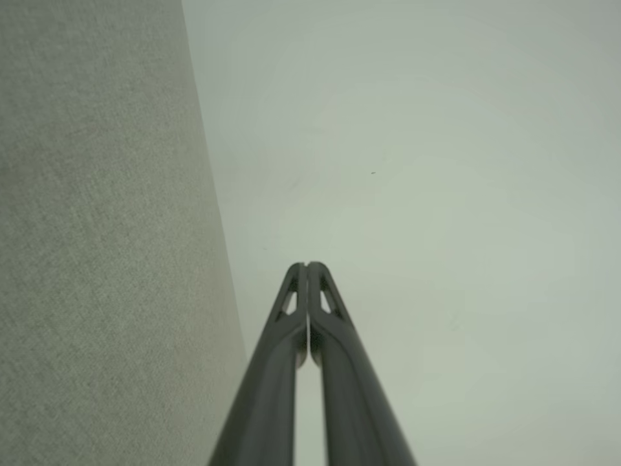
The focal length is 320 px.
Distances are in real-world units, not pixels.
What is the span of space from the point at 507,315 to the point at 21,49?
1.05 m

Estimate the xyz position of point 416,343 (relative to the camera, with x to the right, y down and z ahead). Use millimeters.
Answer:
(312, 326, 914)

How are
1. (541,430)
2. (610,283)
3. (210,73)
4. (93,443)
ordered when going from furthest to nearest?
(541,430)
(610,283)
(210,73)
(93,443)

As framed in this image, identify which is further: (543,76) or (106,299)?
(543,76)

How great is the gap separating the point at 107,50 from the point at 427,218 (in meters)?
0.67

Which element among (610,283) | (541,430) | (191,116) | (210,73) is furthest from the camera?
(541,430)

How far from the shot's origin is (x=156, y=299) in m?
0.22

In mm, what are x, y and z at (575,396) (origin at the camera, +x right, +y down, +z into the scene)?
(762, 469, 869)

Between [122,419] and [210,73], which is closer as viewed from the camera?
[122,419]

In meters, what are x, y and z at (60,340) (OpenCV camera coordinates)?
(-0.117, 0.050, 0.139)

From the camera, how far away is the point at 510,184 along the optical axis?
69.2 cm

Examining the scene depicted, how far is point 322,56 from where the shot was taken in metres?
0.57

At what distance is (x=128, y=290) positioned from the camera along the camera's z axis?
0.19 m

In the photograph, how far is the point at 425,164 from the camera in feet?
2.19

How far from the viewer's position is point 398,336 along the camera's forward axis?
0.90 meters

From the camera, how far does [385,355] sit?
0.93m

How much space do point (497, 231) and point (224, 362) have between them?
67.9cm

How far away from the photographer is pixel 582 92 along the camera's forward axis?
1.924 ft

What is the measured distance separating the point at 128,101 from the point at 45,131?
7.7cm

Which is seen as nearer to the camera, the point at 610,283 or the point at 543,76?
the point at 543,76

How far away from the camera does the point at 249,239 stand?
0.73 m

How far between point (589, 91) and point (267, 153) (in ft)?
1.98

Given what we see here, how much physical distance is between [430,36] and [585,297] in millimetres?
756
